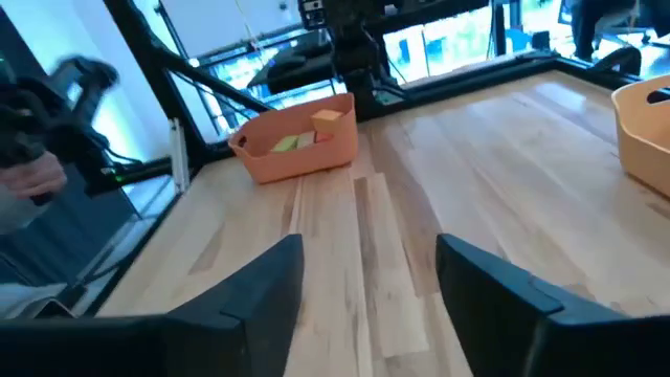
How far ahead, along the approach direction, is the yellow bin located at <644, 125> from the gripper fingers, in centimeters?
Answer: 25.1 centimeters.
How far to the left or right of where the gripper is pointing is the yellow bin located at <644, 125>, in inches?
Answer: 11.7 inches right.
